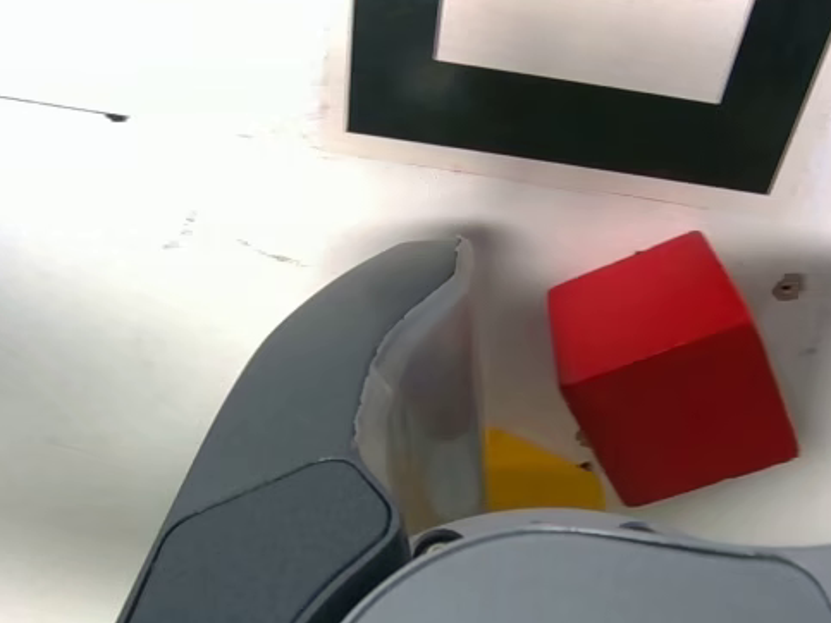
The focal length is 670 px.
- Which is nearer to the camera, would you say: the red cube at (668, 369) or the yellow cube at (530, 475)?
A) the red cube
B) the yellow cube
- A
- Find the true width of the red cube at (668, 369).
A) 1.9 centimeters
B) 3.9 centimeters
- B
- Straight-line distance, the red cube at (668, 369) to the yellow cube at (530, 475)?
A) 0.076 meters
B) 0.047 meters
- A
